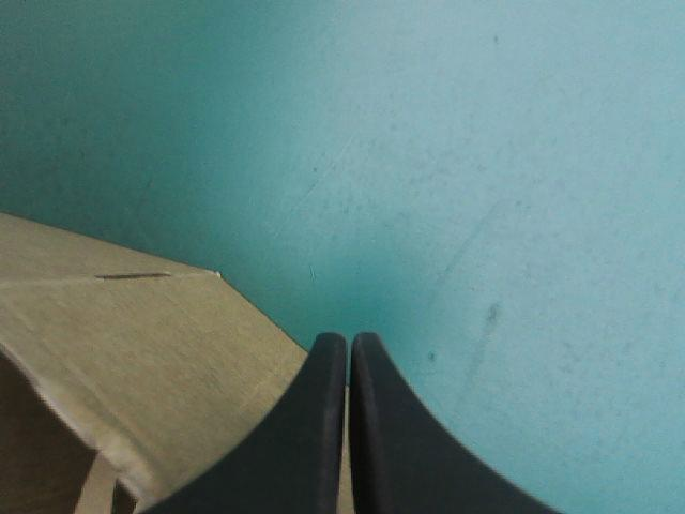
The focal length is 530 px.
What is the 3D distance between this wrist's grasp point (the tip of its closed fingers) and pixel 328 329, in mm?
154

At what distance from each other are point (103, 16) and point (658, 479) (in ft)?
1.229

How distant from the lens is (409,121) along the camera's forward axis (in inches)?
10.97

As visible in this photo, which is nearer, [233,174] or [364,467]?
[364,467]

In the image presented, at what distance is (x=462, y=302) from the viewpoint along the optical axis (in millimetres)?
272

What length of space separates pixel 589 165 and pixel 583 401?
11.9 centimetres

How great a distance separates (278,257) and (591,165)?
0.168 m

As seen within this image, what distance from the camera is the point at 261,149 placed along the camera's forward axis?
28.2 cm

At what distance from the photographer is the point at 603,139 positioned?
0.273 metres

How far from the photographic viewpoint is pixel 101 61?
0.289m

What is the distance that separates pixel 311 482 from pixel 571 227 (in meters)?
0.241

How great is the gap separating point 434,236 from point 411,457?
208mm

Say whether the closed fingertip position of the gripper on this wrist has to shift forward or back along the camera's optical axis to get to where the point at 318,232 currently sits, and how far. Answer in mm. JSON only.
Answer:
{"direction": "forward", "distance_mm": 155}

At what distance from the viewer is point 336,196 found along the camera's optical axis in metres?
0.278

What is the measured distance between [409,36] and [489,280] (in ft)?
0.441

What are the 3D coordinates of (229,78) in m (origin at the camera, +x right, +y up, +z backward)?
(-0.060, 0.082, -0.285)

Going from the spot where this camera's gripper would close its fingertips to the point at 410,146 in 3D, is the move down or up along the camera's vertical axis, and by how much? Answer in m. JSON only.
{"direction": "up", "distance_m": 0.077}

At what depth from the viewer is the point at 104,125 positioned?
0.941 ft

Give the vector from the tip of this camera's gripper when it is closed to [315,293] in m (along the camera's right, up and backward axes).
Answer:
(-0.015, 0.000, -0.154)

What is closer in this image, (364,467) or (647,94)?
(364,467)

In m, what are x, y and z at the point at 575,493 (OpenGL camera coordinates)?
(0.116, -0.129, -0.265)

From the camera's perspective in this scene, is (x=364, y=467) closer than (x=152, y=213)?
Yes

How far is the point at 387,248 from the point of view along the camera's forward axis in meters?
0.276

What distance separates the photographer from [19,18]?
29.3cm

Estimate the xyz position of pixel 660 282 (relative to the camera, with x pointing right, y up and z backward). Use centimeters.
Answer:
(16.0, -2.5, -26.8)
